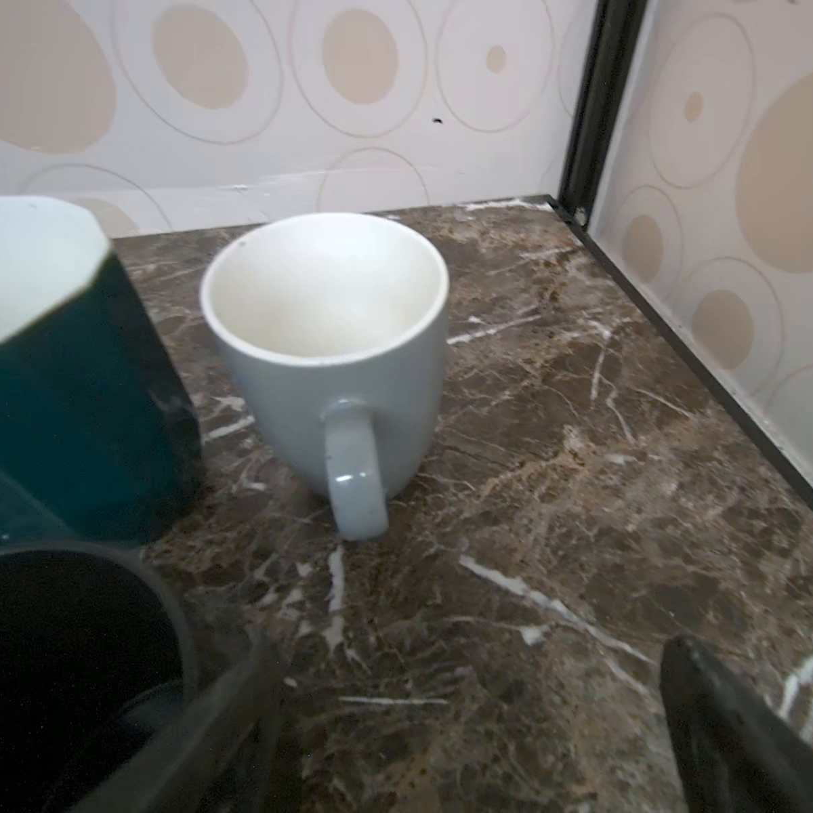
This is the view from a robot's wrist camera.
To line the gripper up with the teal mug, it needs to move 12.0 cm left.
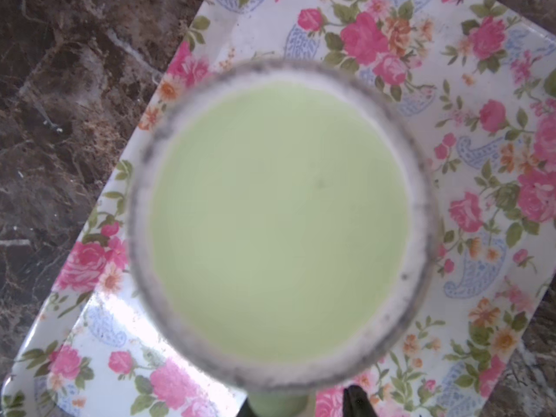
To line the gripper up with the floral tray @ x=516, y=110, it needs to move 11.2 cm right.
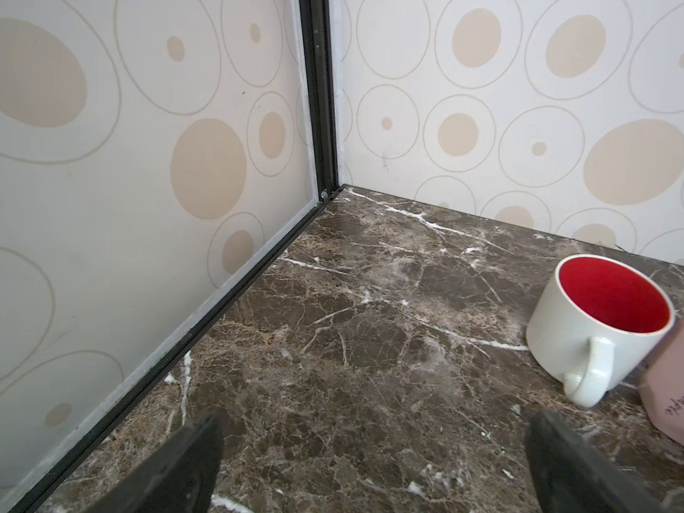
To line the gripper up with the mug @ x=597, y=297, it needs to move 21.0 cm right.
